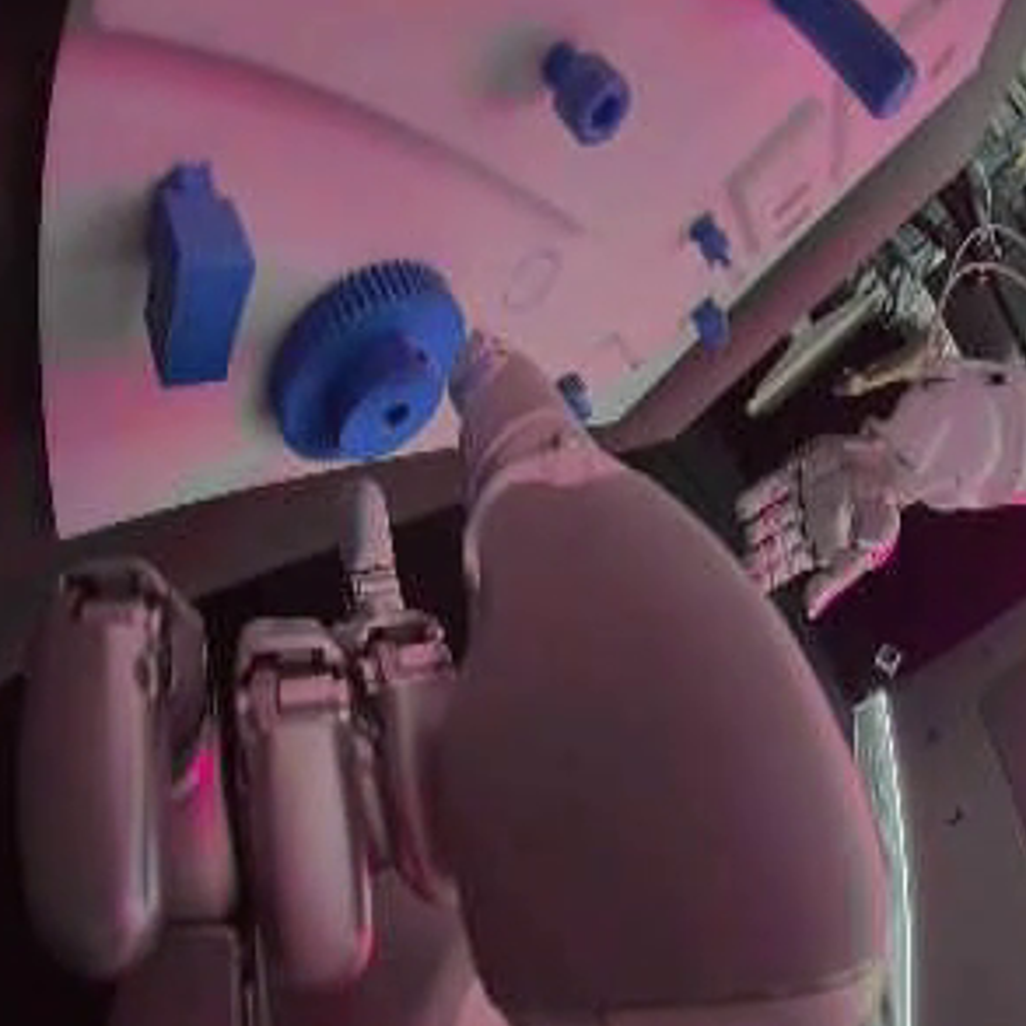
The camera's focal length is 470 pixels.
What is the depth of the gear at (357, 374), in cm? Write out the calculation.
Physical span ≈ 5.9 cm
Edge pixels: (286, 447), (449, 283)
Span in the image = sqrt((449 - 286)^2 + (447 - 283)^2) = 231 px
Depth = focal length * physical span / span in the image = 470 * 5.9 / 231 = 12.0 cm
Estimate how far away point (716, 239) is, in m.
0.186
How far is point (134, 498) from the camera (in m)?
0.120
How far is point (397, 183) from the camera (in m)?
0.096
